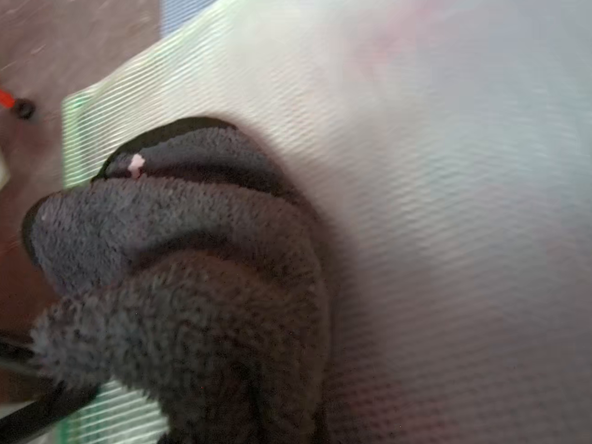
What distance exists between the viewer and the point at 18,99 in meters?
0.184

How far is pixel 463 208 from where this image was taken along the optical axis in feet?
0.322

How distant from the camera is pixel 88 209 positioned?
97mm

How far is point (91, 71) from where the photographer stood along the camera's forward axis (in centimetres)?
17.4

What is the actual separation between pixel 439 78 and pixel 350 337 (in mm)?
87

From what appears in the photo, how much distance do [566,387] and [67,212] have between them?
0.155 m

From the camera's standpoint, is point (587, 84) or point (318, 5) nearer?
point (587, 84)

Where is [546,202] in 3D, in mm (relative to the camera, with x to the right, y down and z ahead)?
(70, -5, 93)

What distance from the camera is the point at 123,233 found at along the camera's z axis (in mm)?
94

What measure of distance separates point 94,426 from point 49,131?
0.156 meters

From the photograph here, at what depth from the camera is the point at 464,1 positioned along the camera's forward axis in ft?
0.365

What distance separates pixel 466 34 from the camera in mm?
108

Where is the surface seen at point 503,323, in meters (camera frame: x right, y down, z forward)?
(0.058, 0.026, 0.094)

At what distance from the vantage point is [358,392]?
0.331 feet

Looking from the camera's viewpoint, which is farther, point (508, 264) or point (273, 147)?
point (273, 147)

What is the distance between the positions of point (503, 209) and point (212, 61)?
0.130m

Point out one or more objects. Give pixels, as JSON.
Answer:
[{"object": "mesh", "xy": [448, 219]}, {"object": "cloth", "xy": [194, 266]}]
